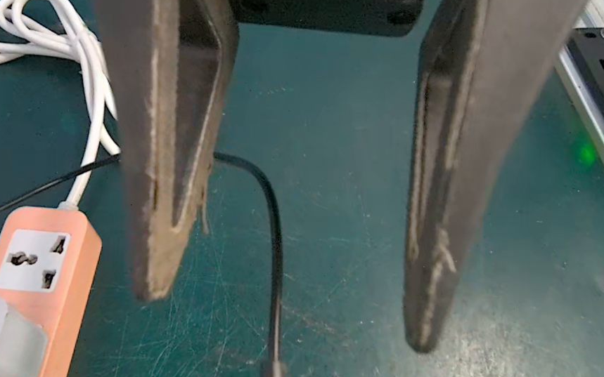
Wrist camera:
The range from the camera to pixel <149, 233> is 7.9 centimetres.
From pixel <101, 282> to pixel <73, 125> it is 11.5 centimetres.
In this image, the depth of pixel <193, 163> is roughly 9.4 centimetres.
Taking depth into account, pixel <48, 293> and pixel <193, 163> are 20.4 centimetres apart.
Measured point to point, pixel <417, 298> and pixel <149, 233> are 4.6 centimetres apart.
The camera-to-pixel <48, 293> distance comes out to 25.3 centimetres.
